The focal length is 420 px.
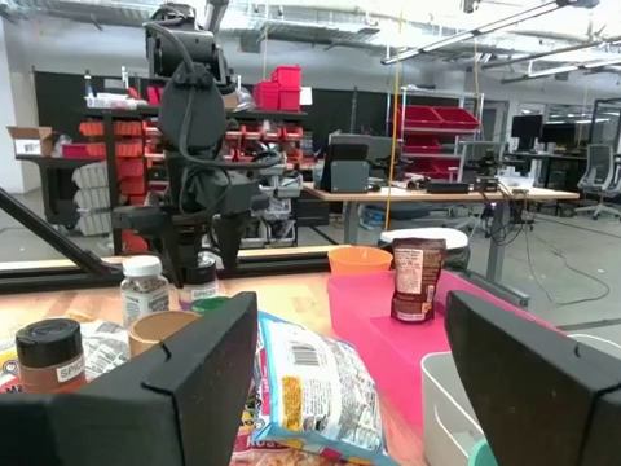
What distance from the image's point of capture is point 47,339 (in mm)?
313

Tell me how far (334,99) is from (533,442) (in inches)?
199.28

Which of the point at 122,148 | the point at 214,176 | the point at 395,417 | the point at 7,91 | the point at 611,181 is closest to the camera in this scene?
the point at 395,417

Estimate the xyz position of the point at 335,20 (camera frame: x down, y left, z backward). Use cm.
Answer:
(-245.2, -29.0, -479.6)

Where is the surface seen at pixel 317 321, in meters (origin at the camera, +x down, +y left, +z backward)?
(0.128, -0.010, -0.600)

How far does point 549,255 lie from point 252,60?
12.979 ft

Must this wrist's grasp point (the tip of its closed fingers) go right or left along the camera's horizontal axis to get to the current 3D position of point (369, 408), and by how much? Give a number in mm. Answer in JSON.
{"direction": "right", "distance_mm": 36}

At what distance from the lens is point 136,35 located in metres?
4.936

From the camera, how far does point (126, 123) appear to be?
2.680 m

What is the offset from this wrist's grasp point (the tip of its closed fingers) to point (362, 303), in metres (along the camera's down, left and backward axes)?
(0.084, -0.066, -0.501)

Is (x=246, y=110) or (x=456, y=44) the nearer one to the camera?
(x=246, y=110)

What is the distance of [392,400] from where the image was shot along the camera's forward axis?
0.416 m

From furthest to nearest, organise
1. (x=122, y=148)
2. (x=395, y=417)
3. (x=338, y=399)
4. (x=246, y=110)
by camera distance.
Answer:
(x=122, y=148)
(x=246, y=110)
(x=395, y=417)
(x=338, y=399)

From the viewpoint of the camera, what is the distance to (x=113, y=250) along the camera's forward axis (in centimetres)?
283.8

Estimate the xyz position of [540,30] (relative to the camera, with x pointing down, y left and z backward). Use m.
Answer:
(-2.394, -2.716, -4.896)

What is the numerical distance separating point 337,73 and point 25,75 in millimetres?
3649

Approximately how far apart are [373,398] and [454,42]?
5582mm

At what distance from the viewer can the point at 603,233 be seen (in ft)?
16.029

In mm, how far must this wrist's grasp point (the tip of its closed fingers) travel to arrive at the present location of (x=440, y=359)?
273

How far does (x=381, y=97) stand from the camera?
16.617 feet

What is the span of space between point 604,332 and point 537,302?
46.4cm

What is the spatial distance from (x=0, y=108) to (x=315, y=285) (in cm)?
547.9

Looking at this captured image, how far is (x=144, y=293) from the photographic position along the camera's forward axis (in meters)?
0.407

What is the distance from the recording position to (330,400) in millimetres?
303

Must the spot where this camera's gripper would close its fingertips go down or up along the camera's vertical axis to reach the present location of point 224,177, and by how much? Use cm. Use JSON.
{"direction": "up", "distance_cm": 7.6}

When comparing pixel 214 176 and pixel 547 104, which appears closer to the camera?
pixel 214 176

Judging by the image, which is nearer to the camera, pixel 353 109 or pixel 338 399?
pixel 338 399
